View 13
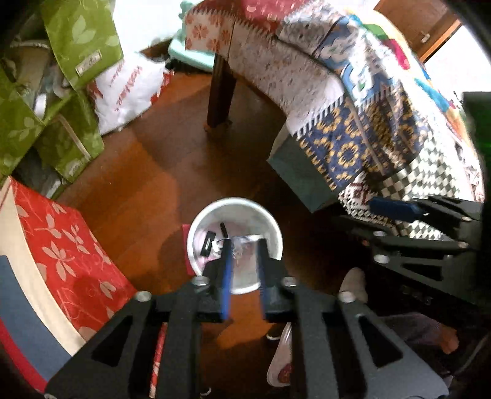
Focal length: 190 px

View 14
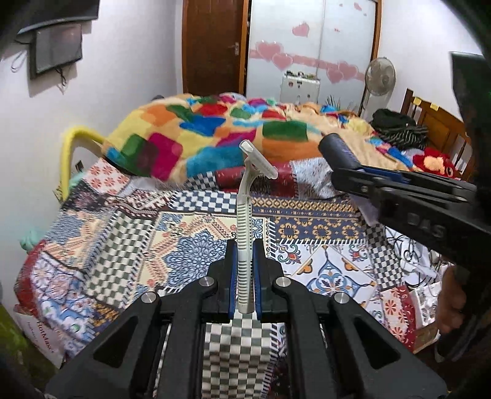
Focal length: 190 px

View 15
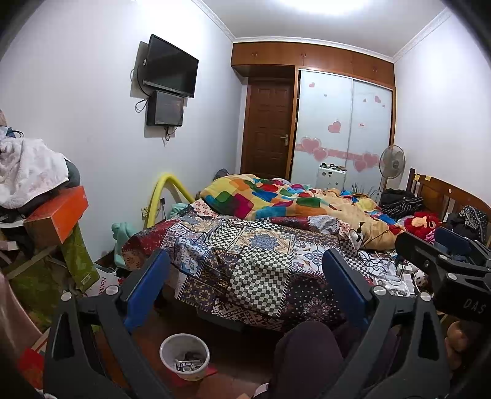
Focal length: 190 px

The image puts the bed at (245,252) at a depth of 69.7 cm.
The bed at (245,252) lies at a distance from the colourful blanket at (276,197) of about 62.8 cm.
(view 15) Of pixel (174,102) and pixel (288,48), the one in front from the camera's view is pixel (174,102).
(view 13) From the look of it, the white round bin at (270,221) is 37.0 cm from the camera.
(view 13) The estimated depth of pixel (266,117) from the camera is 68.2 cm.
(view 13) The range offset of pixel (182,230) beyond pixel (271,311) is 44.5 cm.
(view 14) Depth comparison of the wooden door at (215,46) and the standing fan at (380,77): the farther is the wooden door.
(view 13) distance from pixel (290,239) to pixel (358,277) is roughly 29.9 cm
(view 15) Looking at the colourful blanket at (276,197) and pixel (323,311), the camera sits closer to pixel (323,311).
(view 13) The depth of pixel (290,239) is 57.3 cm.
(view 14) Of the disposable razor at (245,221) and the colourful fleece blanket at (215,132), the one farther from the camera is the colourful fleece blanket.
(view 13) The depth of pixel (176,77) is 65.0 cm.
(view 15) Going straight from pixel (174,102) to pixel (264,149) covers 207.8 cm.
